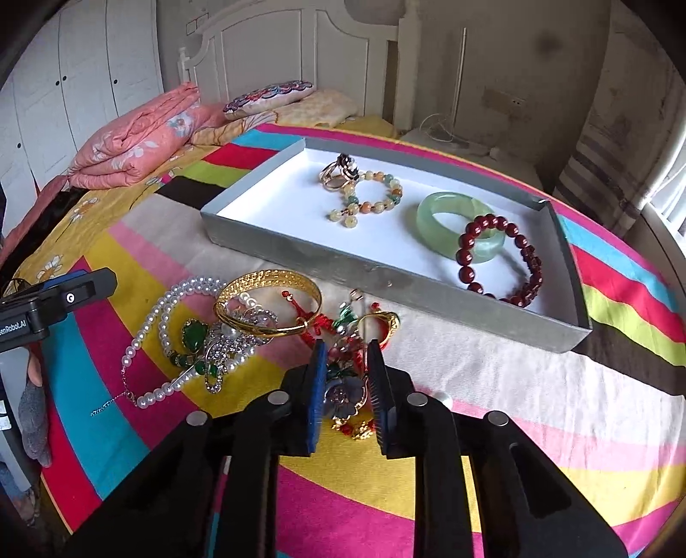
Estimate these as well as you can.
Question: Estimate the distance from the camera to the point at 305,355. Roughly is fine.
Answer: 0.14 metres

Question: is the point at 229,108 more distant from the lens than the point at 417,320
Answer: Yes

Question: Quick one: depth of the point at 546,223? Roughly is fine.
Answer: 0.21 metres

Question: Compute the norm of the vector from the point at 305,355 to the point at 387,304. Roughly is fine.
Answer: 0.06 metres

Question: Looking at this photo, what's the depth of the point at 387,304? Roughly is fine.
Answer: 0.16 metres

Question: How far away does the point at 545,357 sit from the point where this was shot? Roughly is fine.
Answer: 0.14 metres

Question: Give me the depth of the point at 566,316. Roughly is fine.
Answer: 0.14 metres

